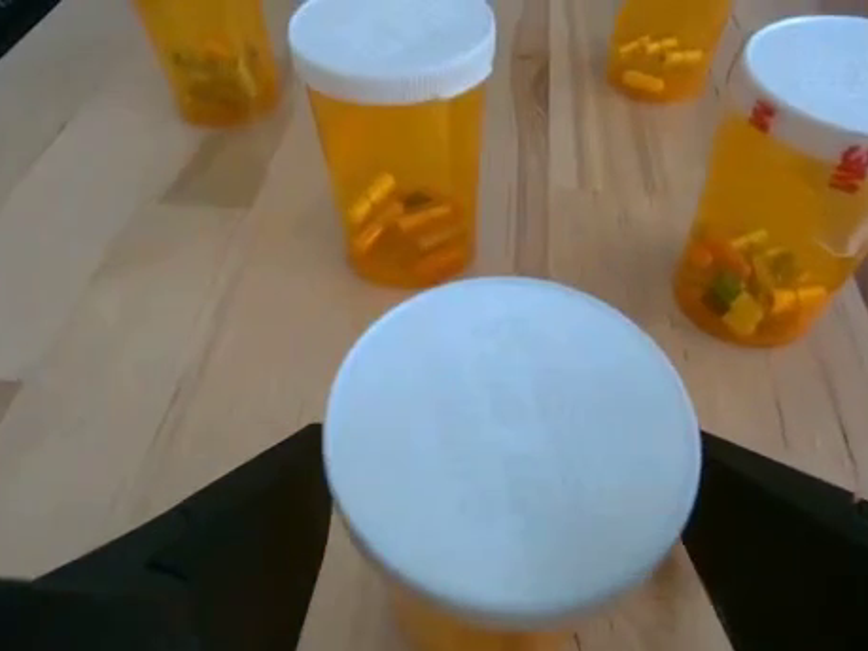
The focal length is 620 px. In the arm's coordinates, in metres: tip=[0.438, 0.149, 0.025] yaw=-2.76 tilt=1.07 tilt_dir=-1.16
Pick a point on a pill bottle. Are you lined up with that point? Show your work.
Pill bottle: pixel (859, 101)
Where the gripper would land if lowered straight down: (511, 447)
Error right in the picture ≈ 0.068 m
Error up in the picture ≈ 0.051 m
Picture right, in the arm's axes = (cos(yaw), sin(yaw)) = (cos(-2.76), sin(-2.76)) = (-0.928, -0.372)
Picture up, in the arm's axes = (-sin(yaw), cos(yaw)) = (0.372, -0.928)
Move = error right * picture right + error up * picture up = 0.068 * (-0.928, -0.372) + 0.051 * (0.372, -0.928) = (-0.044, -0.073) m
Target = tip + move = (0.438, 0.149) + (-0.044, -0.073) = (0.394, 0.076) m
Length of the move = sqrt((-0.044)^2 + (-0.073)^2) = 0.085 m
Lined up (within 0.02 m)? 0.085 >= 0.02, so no
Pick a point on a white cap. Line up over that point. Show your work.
White cap: pixel (513, 436)
Where the gripper would land if lowered straight down: (511, 447)
Error right in the picture ≈ -0.001 m
Error up in the picture ≈ -0.018 m
Picture right, in the arm's axes = (cos(yaw), sin(yaw)) = (cos(-2.76), sin(-2.76)) = (-0.928, -0.372)
Picture up, in the arm's axes = (-sin(yaw), cos(yaw)) = (0.372, -0.928)
Move = error right * picture right + error up * picture up = -0.001 * (-0.928, -0.372) + (-0.018) * (0.372, -0.928) = (-0.006, 0.017) m
Target = tip + move = (0.438, 0.149) + (-0.006, 0.017) = (0.432, 0.166) m
Length of the move = sqrt((-0.006)^2 + 0.017^2) = 0.018 m
Lined up already (within 0.02 m)? 0.018 < 0.02, so yes
